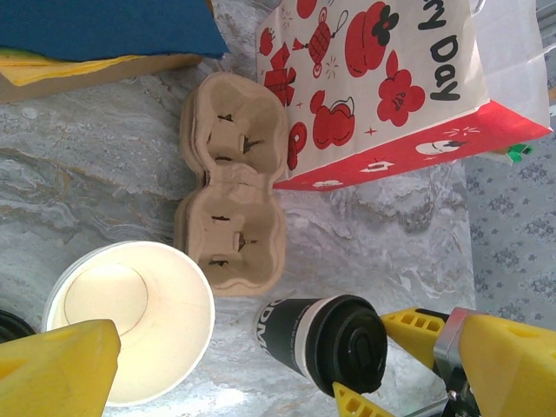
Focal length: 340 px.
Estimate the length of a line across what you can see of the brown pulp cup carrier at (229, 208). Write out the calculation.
Physical span ≈ 20.8 cm
Edges: (228, 296), (233, 75)
Span in pixels = √((233 - 228)² + (296 - 75)²) = 221 px
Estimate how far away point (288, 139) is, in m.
0.375
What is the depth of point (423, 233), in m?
0.609
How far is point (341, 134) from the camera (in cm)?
30.4
